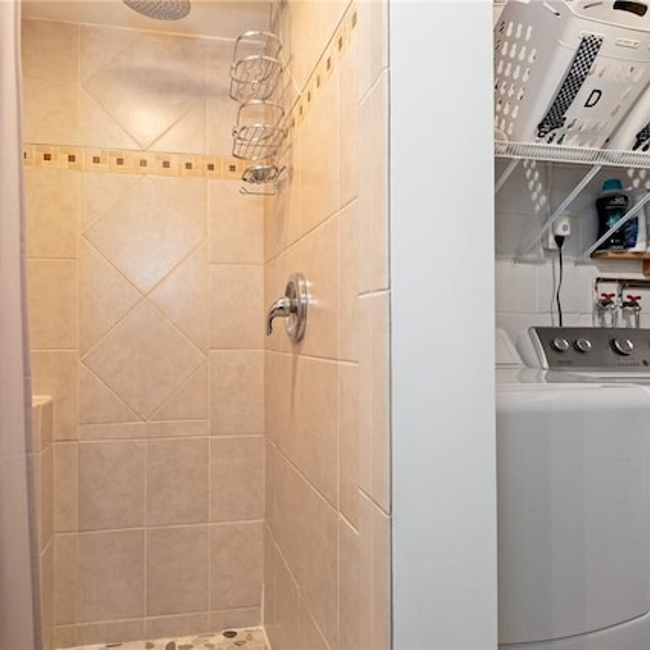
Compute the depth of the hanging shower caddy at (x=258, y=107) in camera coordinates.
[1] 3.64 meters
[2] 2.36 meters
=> 2
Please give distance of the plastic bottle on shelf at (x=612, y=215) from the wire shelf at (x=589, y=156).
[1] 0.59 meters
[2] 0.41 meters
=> 2
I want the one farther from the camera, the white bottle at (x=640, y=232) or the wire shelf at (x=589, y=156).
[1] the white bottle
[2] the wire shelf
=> 1
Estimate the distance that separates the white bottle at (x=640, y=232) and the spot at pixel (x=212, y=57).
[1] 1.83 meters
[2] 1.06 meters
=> 1
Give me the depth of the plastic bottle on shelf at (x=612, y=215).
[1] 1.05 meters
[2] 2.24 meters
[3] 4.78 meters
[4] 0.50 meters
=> 2
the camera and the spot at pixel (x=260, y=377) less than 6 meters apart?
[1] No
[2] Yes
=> 2
